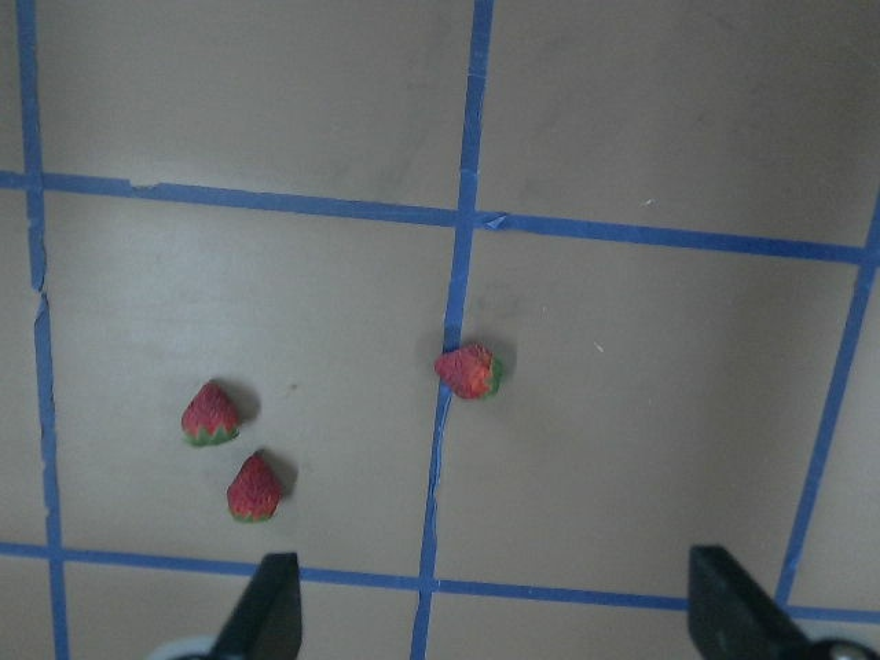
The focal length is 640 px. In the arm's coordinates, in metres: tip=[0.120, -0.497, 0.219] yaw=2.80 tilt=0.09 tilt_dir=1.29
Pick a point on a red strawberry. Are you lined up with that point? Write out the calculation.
Red strawberry: at (469, 370)
Spot straight below the gripper: (464, 365)
Gap right in the image ≈ 0.003 m
Gap up in the image ≈ -0.002 m
Image right, in the arm's axes = (cos(yaw), sin(yaw)) = (cos(2.80), sin(2.80)) = (-0.942, 0.335)
Image up, in the arm's axes = (-sin(yaw), cos(yaw)) = (-0.335, -0.942)
Move = gap right × image right + gap up × image up = 0.003 × (-0.942, 0.335) + (-0.002) × (-0.335, -0.942) = (-0.002, 0.003) m
Target = tip + move = (0.120, -0.497) + (-0.002, 0.003) = (0.118, -0.494) m
Distance to move = √((-0.002)² + 0.003²) = 0.004 m
Lined up (within 0.02 m)? 0.004 < 0.02, so yes
